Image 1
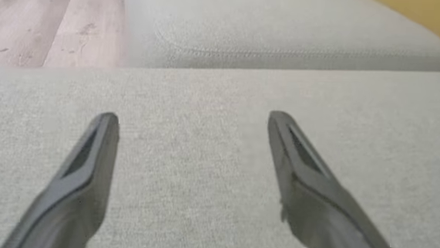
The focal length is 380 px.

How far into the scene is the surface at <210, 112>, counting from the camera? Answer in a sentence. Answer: The distance from the camera to the surface at <210, 112> is 29.5 cm.
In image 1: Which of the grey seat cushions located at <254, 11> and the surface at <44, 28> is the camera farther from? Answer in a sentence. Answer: Out of the grey seat cushions located at <254, 11> and the surface at <44, 28>, the one further from the camera is the surface at <44, 28>.
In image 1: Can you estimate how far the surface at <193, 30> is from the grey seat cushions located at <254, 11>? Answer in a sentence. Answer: The actual distance between the grey seat cushions located at <254, 11> and the surface at <193, 30> is close to 12.6 cm.
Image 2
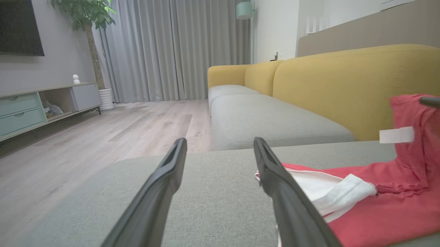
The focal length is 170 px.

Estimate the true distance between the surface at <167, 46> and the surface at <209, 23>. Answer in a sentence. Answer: A string stretched from the surface at <167, 46> to the surface at <209, 23> would measure 92.5 cm.
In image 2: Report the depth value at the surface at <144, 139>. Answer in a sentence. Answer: Looking through the camera, the surface at <144, 139> is about 153.7 cm away.
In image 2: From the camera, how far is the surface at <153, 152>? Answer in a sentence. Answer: The distance from the camera to the surface at <153, 152> comes out to 128.5 cm.
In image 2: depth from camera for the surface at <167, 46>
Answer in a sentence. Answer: In camera coordinates, the surface at <167, 46> has a depth of 330.9 cm.
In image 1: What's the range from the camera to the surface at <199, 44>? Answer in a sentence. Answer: The surface at <199, 44> appears at a camera distance of 53.8 cm.
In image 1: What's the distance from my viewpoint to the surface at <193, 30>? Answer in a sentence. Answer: The surface at <193, 30> has a depth from the camera of 56.0 cm.
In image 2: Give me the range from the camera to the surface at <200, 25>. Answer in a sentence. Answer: The photo places the surface at <200, 25> at a depth of 324.1 cm.
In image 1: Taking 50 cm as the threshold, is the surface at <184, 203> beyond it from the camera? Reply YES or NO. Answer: NO
